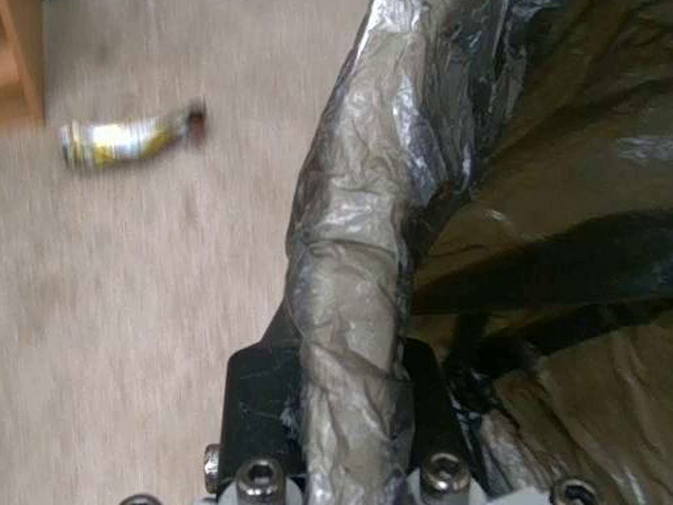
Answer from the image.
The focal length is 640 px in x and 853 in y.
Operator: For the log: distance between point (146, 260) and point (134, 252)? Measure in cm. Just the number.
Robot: 2.2
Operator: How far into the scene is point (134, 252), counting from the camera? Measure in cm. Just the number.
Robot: 80.3
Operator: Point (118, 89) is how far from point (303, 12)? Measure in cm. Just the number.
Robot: 32.0
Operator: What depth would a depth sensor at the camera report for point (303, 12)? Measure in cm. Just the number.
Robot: 107.5
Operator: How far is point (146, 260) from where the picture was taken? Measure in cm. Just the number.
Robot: 79.4
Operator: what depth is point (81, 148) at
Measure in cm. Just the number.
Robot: 88.8
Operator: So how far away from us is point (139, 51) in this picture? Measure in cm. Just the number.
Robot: 104.3
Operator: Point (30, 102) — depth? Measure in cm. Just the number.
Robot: 94.2
